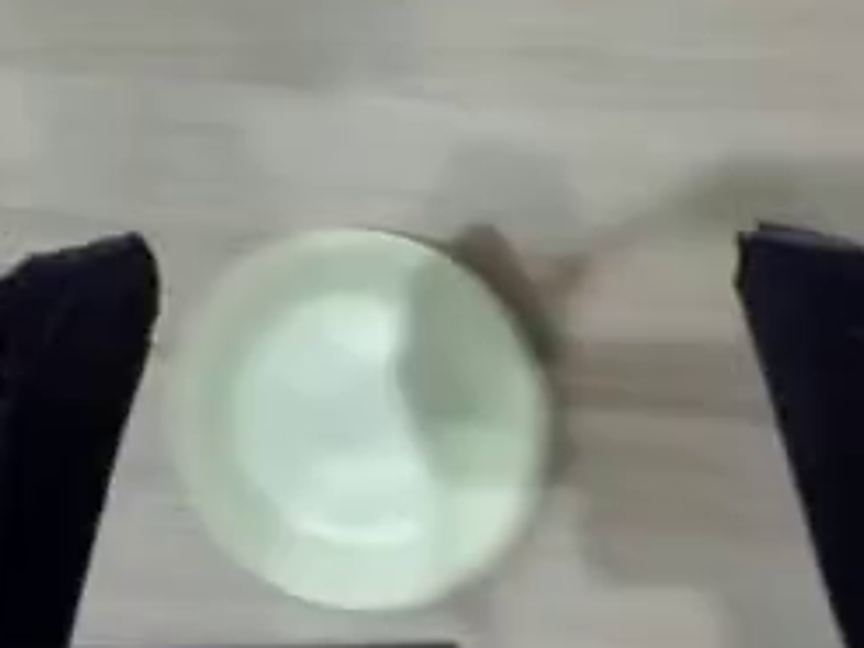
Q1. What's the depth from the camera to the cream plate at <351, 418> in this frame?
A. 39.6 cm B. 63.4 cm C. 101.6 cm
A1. A

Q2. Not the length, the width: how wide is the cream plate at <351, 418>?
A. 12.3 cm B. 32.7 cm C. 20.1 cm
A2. A

